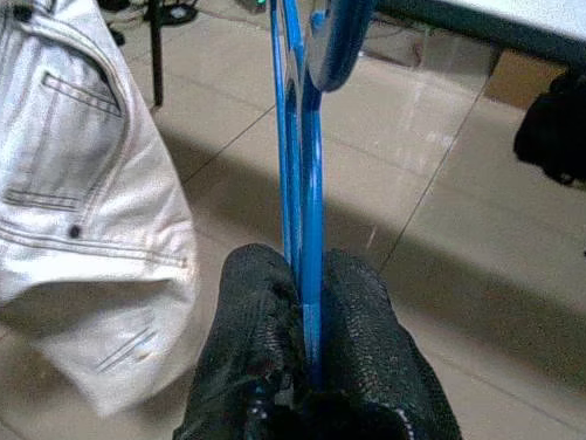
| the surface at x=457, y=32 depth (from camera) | 13 in. |
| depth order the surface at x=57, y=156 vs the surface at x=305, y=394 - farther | The surface at x=57, y=156. |
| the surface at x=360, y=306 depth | 3 in. |
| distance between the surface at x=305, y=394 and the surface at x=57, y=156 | 11 in. |
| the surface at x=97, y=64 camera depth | 11 in. |
